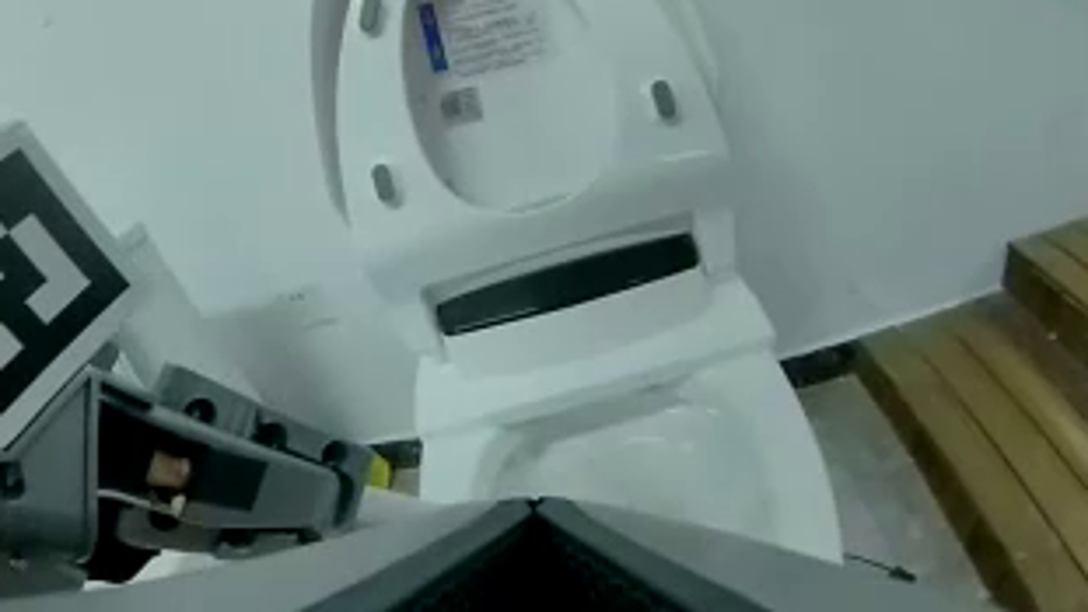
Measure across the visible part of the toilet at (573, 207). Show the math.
Actual size ~ 39.0 cm
Opposite edges: (364, 266), (728, 164)
Apparent size = sqrt((728 - 364)**2 + (266 - 164)**2) = 378 px
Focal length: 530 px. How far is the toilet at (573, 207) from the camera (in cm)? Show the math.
Distance = focal length * actual size / apparent size = 530 * 39.0 / 378 = 54.7 cm
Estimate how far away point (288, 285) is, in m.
0.84
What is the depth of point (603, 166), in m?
0.52
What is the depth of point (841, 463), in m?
0.81
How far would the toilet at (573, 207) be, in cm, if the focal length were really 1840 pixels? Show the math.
Distance = focal length * actual size / apparent size = 1840 * 39.0 / 378 = 189.8 cm
